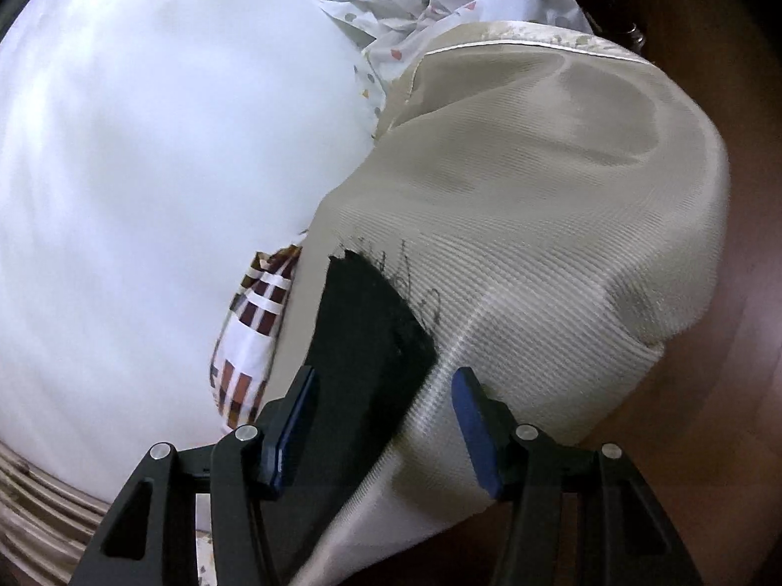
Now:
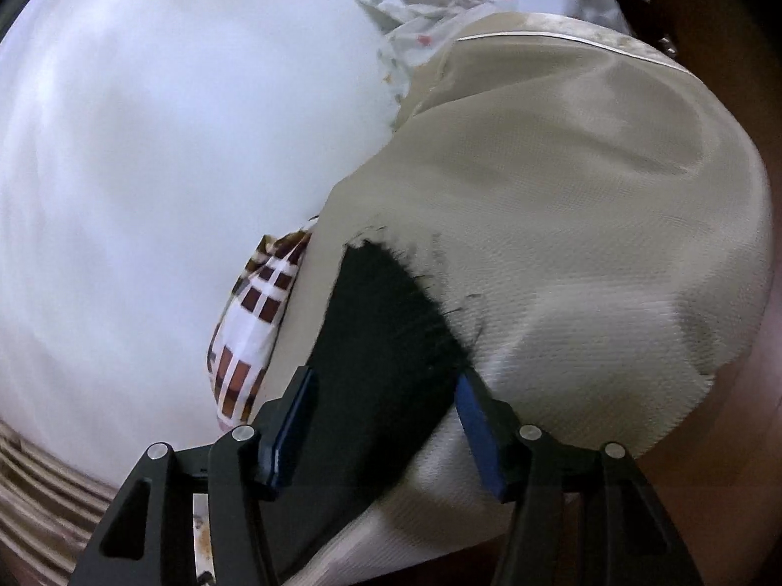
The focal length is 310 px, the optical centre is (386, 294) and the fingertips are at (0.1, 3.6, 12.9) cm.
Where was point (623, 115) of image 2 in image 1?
[582, 112]
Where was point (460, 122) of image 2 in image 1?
[430, 134]
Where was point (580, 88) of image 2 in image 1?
[542, 91]
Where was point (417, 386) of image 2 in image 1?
[396, 379]
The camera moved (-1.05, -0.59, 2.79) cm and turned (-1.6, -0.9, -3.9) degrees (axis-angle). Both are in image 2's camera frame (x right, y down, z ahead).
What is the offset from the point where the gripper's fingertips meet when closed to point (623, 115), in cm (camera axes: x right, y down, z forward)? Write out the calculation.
Same point in image 1: (582, 112)
Lens distortion: too large to triangulate
Depth by eye ≈ 14.6 cm
Right of the camera ≈ 17.3 cm
Down from the camera ≈ -13.1 cm
Offset = (right, down, depth) - fingertips = (17.3, -13.1, 14.6) - (0.1, 3.6, 12.9) = (17.2, -16.7, 1.7) cm
If I closed now, would that point be between the fingertips? no
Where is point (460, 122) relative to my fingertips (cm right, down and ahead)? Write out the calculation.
Same point in image 1: (430, 134)
Lens distortion: too large to triangulate
Depth by eye ≈ 26.8 cm
Right of the camera ≈ 7.4 cm
Down from the camera ≈ -17.2 cm
Offset = (right, down, depth) - fingertips = (7.4, -17.2, 26.8) - (0.1, 3.6, 12.9) = (7.3, -20.8, 13.9) cm
If I closed now, would that point be between the fingertips? no
